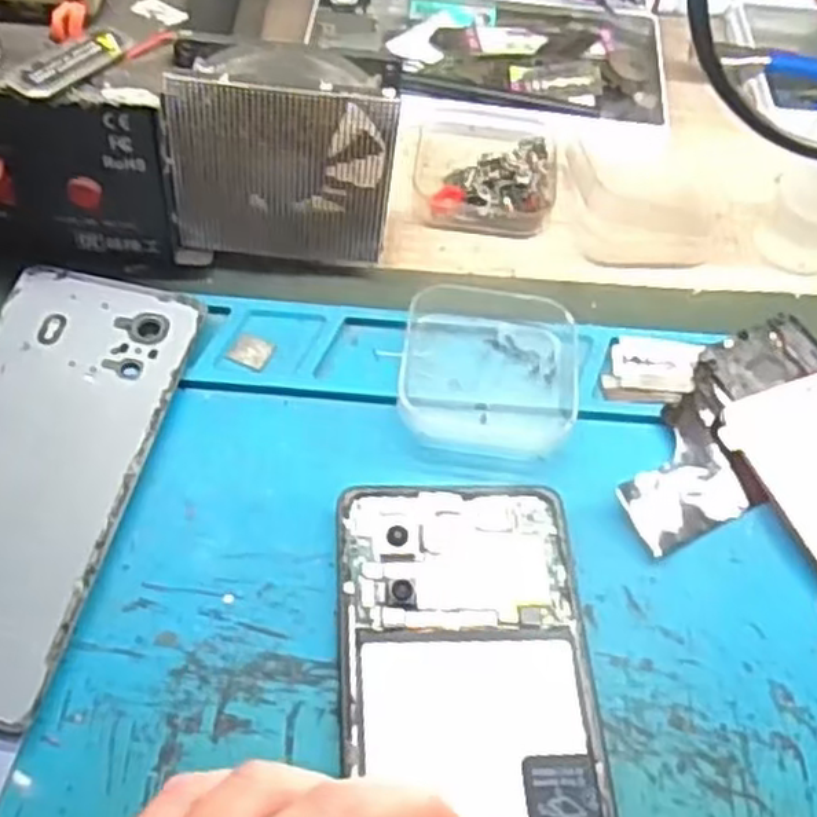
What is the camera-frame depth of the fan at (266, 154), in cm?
34.6
